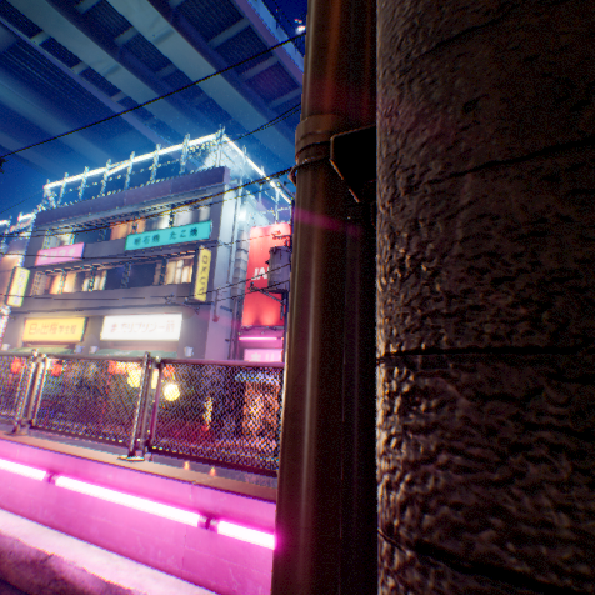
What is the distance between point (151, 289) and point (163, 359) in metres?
15.5

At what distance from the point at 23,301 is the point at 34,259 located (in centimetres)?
290

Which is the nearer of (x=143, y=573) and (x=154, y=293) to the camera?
(x=143, y=573)

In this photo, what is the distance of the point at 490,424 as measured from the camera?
81 cm

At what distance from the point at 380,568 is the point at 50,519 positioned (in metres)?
5.31

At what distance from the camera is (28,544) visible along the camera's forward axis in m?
4.04

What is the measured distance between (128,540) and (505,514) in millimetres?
4560

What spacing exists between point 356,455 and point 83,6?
3148 centimetres

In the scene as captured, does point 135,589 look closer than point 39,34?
Yes

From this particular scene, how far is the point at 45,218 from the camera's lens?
25.4 metres

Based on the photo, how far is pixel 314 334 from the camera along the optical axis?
4.42 feet

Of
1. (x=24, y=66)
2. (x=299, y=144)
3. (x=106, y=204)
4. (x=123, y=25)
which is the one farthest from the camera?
(x=24, y=66)

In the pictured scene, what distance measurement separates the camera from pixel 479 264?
0.89 meters

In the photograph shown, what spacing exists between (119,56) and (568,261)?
32.7 meters

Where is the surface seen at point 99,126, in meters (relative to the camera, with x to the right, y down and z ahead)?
(-19.50, -16.81, 36.65)

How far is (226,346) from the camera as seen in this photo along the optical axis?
18.8 m

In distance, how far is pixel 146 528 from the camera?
4.11 m

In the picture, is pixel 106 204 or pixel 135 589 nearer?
pixel 135 589

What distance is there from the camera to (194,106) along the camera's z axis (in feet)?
103

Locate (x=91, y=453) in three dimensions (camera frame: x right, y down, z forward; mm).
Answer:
(-2643, 1978, 4991)

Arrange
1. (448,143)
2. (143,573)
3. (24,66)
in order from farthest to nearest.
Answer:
(24,66) > (143,573) > (448,143)

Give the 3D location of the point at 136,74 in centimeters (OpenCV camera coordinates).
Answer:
(-1163, -1616, 2701)

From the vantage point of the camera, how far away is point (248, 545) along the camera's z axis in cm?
365
